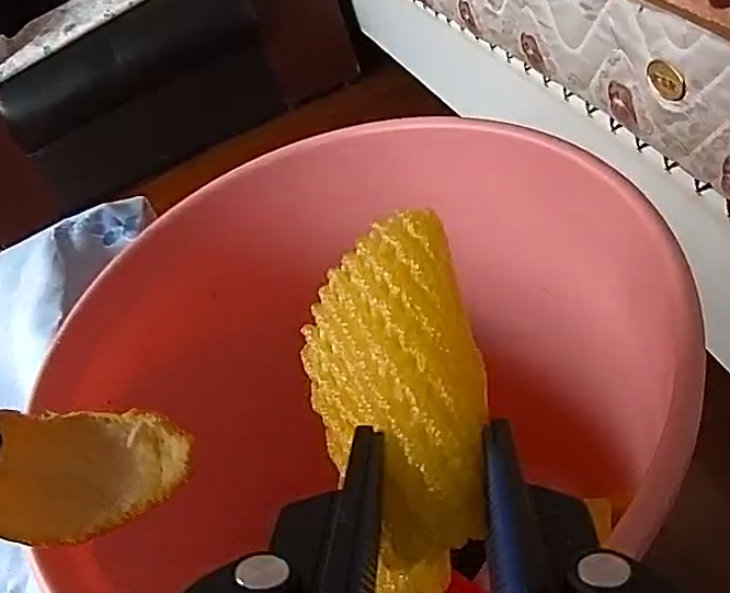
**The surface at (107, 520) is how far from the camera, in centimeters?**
That's 15.3 centimeters.

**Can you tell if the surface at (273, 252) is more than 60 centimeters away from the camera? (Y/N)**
N

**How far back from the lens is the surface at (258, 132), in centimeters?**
Estimated at 139.7 centimeters.

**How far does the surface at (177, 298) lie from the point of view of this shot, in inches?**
It's about 11.1 inches away.

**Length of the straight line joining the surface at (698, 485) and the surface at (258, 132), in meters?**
That's roughly 1.119 meters.

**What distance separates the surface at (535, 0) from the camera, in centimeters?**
62.3 centimeters or so.

